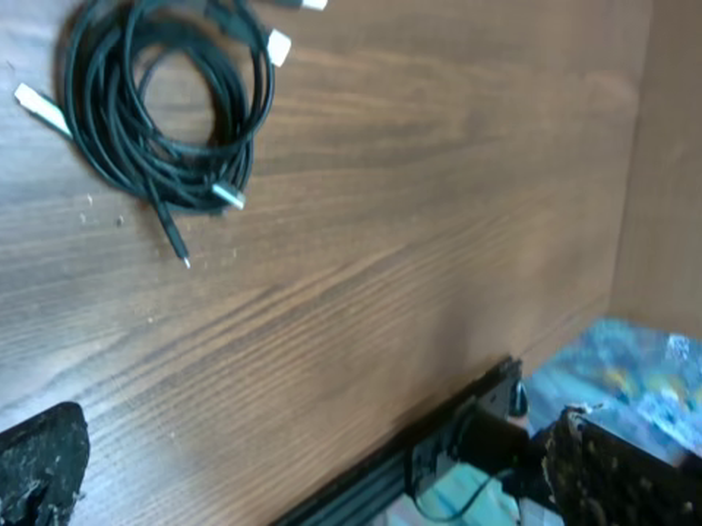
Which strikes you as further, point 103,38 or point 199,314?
point 199,314

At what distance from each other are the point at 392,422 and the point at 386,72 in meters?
0.334

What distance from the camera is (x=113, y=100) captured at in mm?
227

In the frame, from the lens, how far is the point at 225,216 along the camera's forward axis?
0.304m

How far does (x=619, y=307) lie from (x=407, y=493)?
65.1 centimetres

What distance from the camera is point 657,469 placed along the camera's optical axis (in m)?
0.072

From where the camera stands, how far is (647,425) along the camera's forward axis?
0.966 meters

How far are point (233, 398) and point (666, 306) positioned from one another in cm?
84.9

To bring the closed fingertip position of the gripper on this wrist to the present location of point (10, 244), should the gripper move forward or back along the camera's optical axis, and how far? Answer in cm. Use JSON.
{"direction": "forward", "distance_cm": 12.6}

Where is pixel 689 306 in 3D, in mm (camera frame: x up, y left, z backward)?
(-75, -587, -854)

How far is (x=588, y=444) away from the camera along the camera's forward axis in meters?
0.085

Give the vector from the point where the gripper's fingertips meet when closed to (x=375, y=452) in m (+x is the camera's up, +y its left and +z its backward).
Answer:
(-0.155, -0.030, -0.379)

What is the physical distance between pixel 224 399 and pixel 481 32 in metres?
0.409

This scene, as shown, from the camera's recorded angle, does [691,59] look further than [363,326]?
Yes

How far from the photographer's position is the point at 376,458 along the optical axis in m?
0.470

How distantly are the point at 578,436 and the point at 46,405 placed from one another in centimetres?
26.4

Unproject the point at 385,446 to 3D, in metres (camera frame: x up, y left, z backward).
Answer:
(-0.187, -0.034, -0.484)

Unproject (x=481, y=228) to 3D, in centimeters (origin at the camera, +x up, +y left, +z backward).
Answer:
(3.8, -14.5, -54.1)

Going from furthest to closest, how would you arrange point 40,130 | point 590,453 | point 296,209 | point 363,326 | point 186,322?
point 363,326, point 296,209, point 186,322, point 40,130, point 590,453

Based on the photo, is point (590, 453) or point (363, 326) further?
point (363, 326)

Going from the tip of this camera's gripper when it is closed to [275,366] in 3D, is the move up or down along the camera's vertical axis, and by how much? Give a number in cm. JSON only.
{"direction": "down", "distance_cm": 4.5}

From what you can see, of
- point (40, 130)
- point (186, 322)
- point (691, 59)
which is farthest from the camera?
point (691, 59)

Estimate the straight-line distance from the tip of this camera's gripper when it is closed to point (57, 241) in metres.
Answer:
0.207

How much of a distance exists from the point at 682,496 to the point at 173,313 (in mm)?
273

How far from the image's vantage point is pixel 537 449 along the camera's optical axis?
0.444m

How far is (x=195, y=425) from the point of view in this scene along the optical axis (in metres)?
0.317

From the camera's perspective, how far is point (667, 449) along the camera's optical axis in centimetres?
94.5
